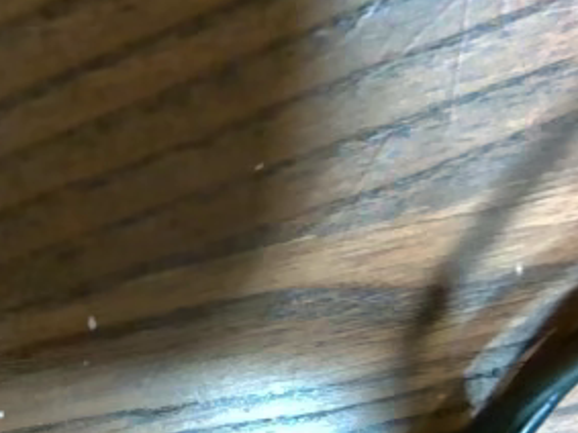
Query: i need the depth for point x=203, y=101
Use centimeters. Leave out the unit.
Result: 7.4
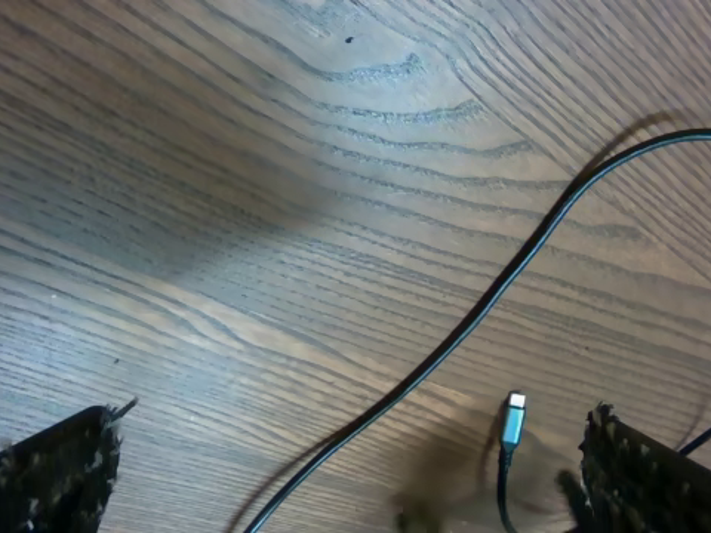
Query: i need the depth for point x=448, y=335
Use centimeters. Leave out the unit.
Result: 23.4
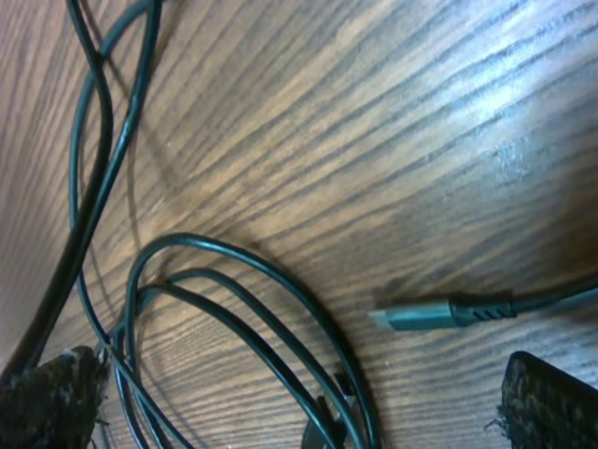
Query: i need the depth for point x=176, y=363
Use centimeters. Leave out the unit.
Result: 20.8
